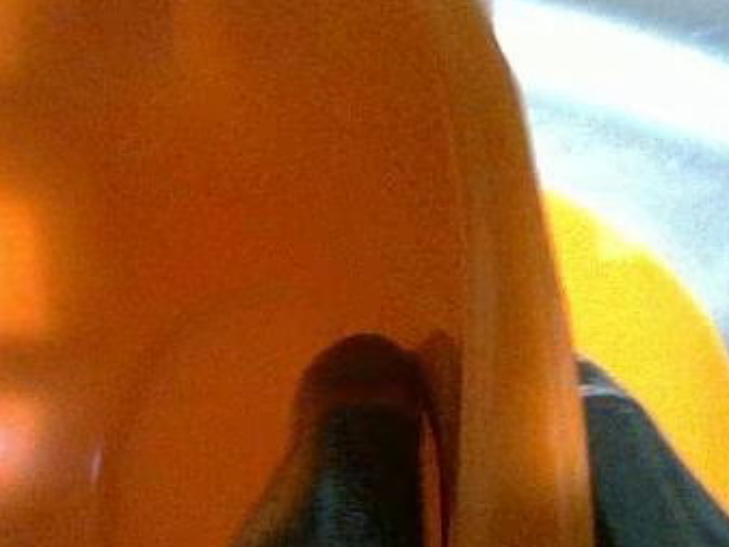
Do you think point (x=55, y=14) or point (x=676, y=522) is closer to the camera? point (x=676, y=522)
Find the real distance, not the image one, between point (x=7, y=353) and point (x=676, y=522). 13.6 centimeters
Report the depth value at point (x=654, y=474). 6.4 centimeters
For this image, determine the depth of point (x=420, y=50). 8.1 centimeters
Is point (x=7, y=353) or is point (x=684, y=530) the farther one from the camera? point (x=7, y=353)
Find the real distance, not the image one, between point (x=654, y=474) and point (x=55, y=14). 10.8 centimeters
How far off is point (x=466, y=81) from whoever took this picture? 7.3 centimeters
